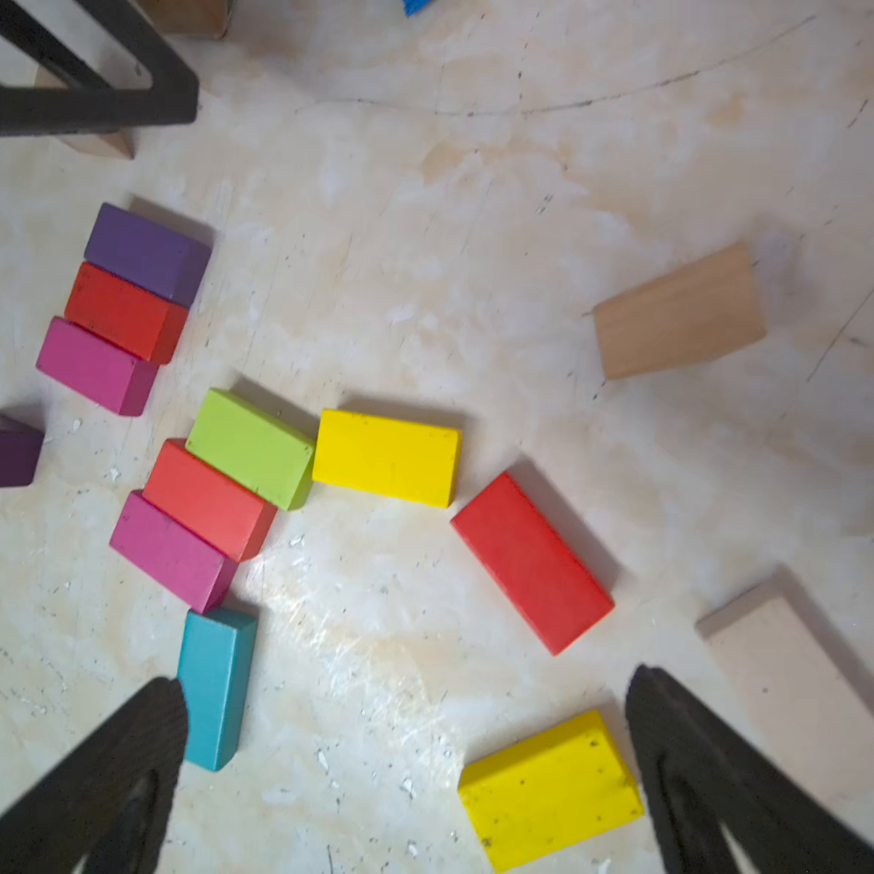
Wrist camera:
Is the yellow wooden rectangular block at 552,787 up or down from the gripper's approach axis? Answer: down
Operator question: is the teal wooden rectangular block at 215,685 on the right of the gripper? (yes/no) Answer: no
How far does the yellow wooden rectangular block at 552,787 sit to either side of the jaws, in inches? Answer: 2.1 in to the right
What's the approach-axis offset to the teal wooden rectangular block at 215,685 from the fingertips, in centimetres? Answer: 8.4 cm
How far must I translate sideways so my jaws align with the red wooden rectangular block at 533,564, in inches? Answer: 1.9 in to the right
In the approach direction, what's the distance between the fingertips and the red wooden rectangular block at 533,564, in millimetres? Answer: 83 mm
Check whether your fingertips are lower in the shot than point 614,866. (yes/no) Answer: no
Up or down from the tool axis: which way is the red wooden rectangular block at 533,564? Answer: down
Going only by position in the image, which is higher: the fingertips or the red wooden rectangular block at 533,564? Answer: the red wooden rectangular block at 533,564
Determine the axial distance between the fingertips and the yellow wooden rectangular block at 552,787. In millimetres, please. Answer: 44 mm
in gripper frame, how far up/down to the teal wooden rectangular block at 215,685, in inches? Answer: 4.3 in down
